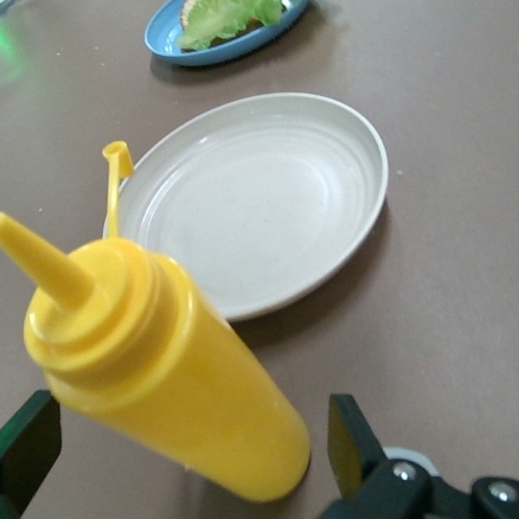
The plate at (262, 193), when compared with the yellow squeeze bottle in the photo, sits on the right.
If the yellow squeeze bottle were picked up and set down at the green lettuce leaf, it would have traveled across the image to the right.
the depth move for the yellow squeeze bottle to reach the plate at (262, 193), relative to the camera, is farther
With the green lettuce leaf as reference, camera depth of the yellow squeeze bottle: closer.
